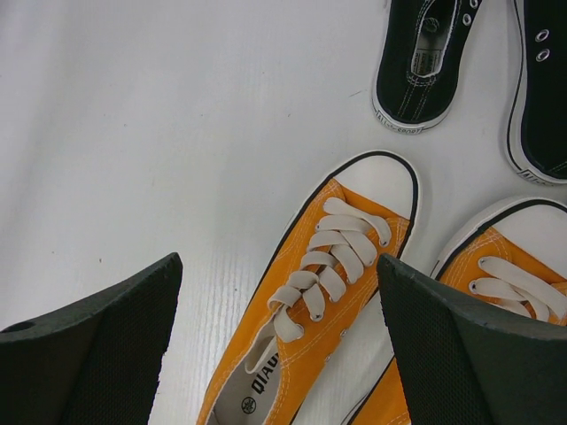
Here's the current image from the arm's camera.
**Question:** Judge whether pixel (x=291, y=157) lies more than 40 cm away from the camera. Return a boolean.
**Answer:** false

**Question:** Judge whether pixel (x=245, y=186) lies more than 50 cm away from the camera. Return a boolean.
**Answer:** false

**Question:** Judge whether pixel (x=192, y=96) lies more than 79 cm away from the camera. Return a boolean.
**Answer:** false

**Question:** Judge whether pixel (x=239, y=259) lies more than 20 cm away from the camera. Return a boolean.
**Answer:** true

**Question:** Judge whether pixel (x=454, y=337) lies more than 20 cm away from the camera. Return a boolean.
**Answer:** false

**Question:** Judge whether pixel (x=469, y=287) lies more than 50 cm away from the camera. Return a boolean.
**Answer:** false

